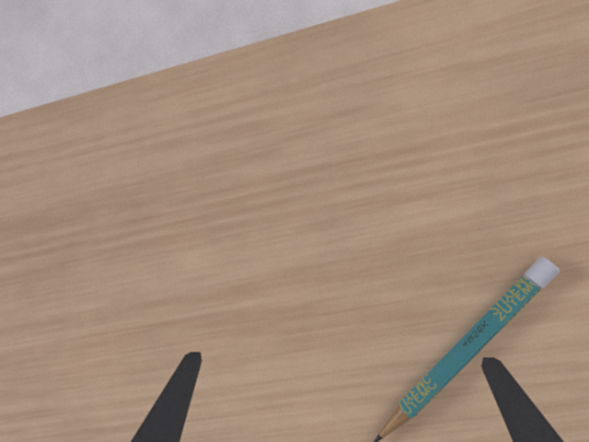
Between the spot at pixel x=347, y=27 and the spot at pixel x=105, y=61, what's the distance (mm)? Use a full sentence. The vector from the spot at pixel x=347, y=27 to the spot at pixel x=105, y=61 has a length of 129 mm.
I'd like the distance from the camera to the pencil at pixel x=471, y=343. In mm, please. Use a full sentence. The pencil at pixel x=471, y=343 sits 221 mm from the camera.
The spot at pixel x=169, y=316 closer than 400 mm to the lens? yes
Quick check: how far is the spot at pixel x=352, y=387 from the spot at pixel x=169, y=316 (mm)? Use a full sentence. The segment joining the spot at pixel x=352, y=387 and the spot at pixel x=169, y=316 has a length of 103 mm.
